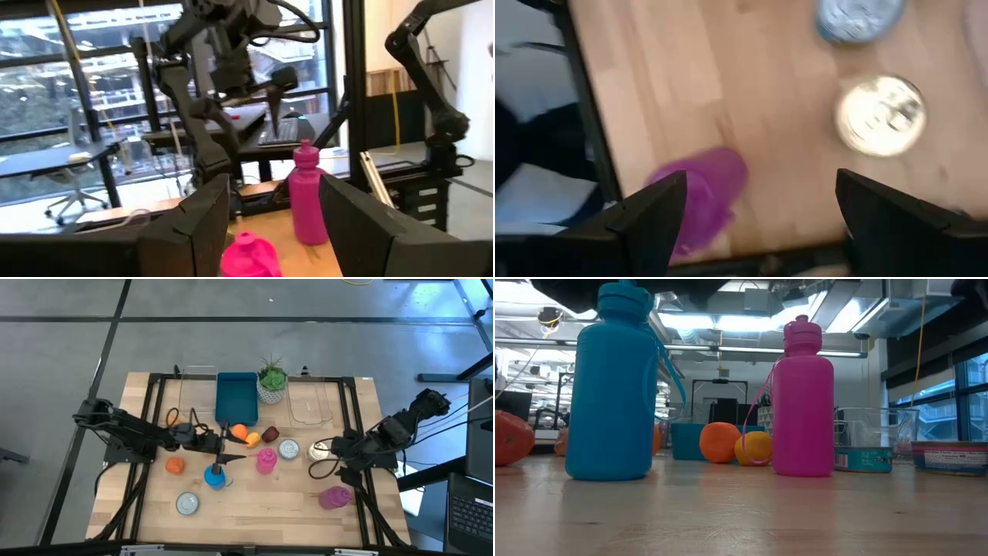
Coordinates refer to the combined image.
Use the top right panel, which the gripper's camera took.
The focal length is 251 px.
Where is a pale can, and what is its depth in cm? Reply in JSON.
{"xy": [880, 116], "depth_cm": 25.1}
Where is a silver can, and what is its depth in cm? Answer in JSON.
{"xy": [856, 16], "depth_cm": 25.9}
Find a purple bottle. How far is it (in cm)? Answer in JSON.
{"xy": [700, 191], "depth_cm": 19.1}
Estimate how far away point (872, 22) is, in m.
0.256
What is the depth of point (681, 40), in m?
0.330
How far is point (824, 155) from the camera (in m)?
0.305
